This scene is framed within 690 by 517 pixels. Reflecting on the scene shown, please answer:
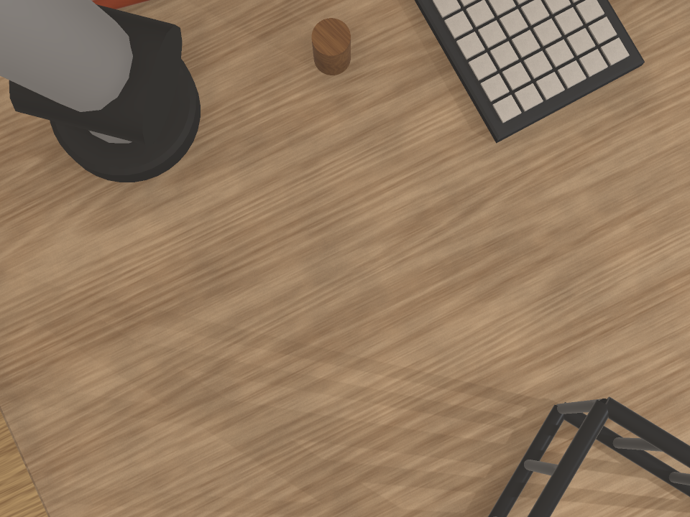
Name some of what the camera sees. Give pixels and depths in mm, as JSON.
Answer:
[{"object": "cylinder", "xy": [331, 46], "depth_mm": 901}]

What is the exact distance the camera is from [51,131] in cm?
94.5

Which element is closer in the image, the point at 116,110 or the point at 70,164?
the point at 116,110

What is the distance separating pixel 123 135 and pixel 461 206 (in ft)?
0.883

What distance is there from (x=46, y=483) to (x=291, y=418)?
189mm

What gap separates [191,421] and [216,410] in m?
0.020

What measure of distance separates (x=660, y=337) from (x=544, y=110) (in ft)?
0.635

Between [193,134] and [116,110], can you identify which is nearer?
[116,110]

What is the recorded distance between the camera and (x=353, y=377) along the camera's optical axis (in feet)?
3.010

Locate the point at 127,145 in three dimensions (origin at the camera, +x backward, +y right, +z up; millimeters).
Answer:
(-908, -162, 84)

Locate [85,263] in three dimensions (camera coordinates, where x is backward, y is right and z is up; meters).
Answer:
(-0.931, -0.198, -0.004)

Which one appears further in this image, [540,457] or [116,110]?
[540,457]

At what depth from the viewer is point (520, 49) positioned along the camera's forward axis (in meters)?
0.934

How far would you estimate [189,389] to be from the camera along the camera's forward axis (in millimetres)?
917

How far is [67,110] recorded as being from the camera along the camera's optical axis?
806 mm

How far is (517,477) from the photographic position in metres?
0.893

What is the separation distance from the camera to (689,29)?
37.53 inches

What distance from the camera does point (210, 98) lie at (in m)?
0.948
